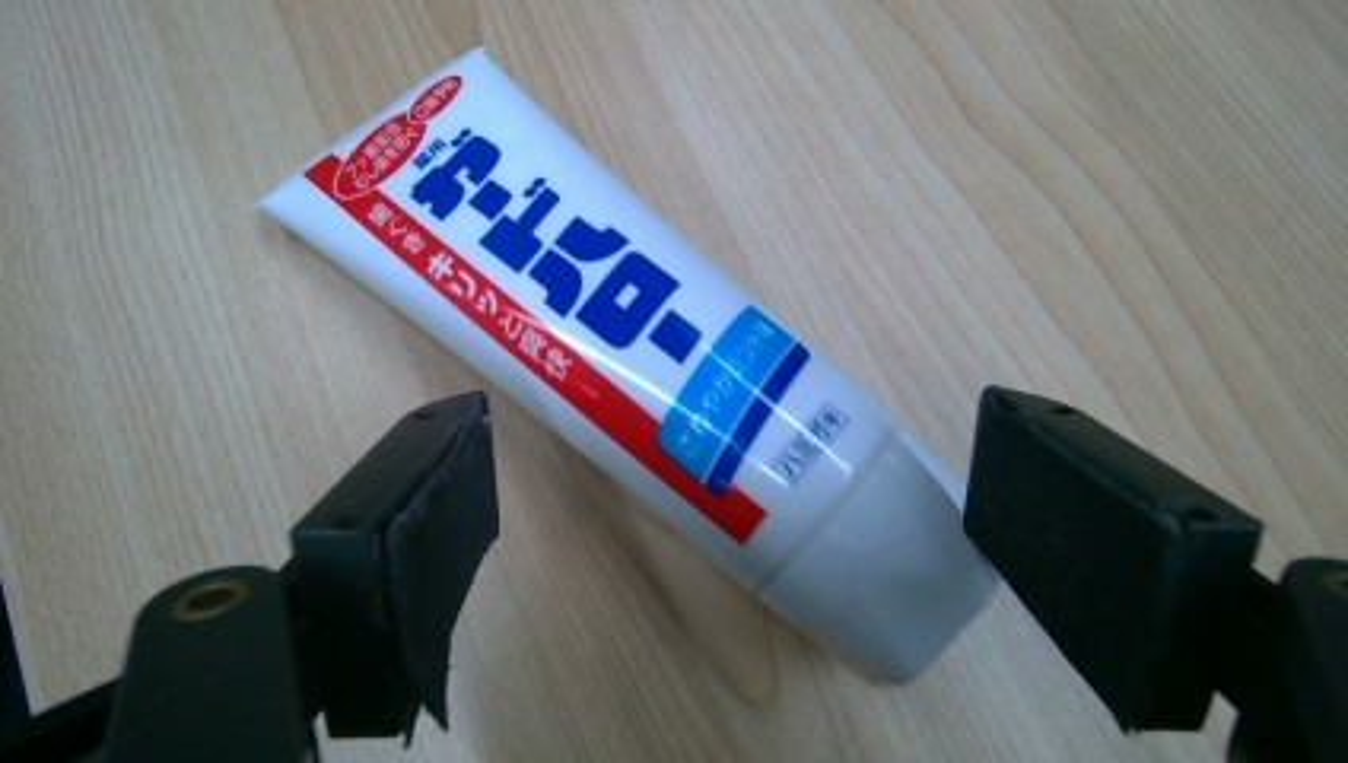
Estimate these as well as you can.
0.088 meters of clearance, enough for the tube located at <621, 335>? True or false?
True

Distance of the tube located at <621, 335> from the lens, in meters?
0.116 meters

